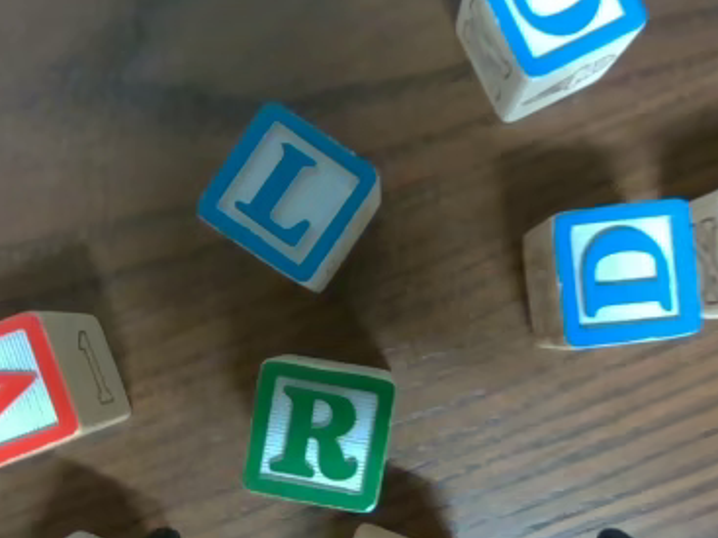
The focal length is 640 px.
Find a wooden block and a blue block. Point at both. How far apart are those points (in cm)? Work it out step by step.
Wooden block: at (26, 388), depth ≈ 13.9 cm
Blue block: at (625, 263), depth ≈ 13.8 cm
Difference across the image ≈ 13.4 cm
Depth difference = 13.9 − 13.8 = 0.1 cm
Total distance = √(difference across the image² + depth difference²) = √(13.4² + 0.1²) = 13.4 cm
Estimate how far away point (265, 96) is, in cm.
16.9
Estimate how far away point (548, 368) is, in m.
0.169
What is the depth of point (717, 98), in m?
0.168
